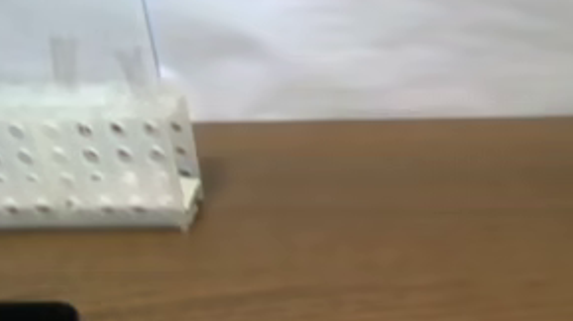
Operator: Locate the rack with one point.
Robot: x=52, y=159
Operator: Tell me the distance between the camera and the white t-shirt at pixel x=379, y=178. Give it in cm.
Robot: no white t-shirt in view
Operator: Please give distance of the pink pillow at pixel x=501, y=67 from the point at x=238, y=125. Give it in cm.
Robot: not in the image
